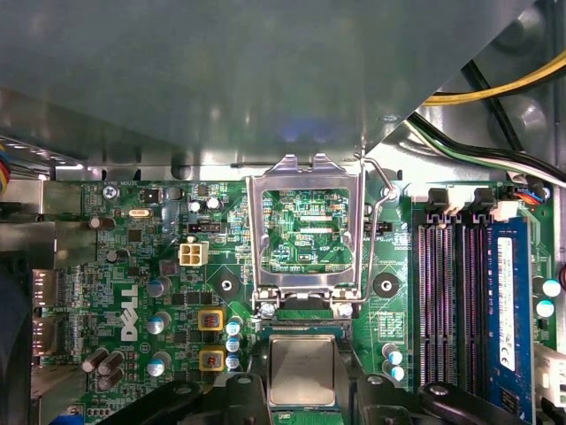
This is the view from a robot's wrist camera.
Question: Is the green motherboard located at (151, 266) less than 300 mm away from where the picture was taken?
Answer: yes

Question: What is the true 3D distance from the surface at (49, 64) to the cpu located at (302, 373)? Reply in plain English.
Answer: The real-world distance between the surface at (49, 64) and the cpu located at (302, 373) is approximately 142 mm.

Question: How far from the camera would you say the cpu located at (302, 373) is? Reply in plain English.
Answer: The camera's distance to the cpu located at (302, 373) comes out to 154 mm.

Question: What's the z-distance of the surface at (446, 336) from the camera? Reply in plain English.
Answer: The range from the camera to the surface at (446, 336) is 161 mm.

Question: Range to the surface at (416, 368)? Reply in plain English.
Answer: The depth of the surface at (416, 368) is 163 mm.

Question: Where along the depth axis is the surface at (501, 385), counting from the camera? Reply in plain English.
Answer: The photo places the surface at (501, 385) at a depth of 147 mm.

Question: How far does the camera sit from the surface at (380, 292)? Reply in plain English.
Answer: The distance between the lens and the surface at (380, 292) is 166 mm.

